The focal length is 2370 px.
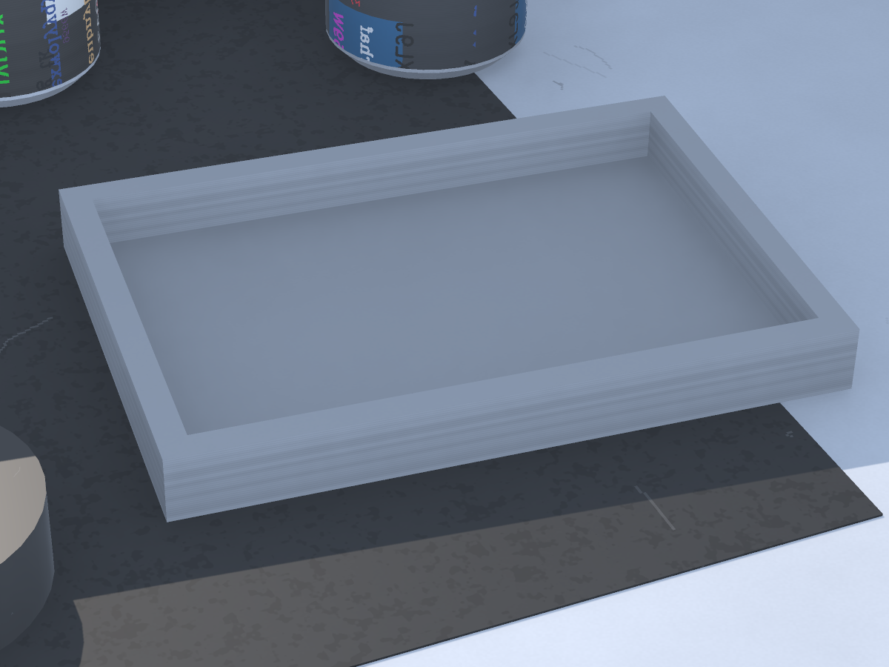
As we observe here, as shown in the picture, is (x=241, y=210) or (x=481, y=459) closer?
(x=481, y=459)

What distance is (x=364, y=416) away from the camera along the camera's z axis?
1.534 ft

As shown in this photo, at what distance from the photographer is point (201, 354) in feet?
1.657

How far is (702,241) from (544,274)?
39 millimetres

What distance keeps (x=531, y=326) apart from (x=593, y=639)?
3.82 inches

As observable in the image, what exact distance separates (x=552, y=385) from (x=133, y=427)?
3.39 inches

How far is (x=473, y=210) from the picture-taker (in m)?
0.555

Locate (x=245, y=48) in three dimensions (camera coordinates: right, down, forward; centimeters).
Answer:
(-5.2, -7.5, 62.5)

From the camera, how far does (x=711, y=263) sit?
21.15 inches

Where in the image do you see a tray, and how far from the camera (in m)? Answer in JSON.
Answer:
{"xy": [440, 302], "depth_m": 0.523}

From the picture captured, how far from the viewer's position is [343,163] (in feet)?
1.802

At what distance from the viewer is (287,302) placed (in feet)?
1.713

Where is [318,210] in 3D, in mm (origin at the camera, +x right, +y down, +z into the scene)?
(-29, -29, 553)

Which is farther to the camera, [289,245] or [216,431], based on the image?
[289,245]

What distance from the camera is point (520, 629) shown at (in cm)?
44.0

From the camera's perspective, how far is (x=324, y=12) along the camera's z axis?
2.108 feet

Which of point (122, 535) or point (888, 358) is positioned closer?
point (122, 535)

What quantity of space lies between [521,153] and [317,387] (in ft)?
0.320
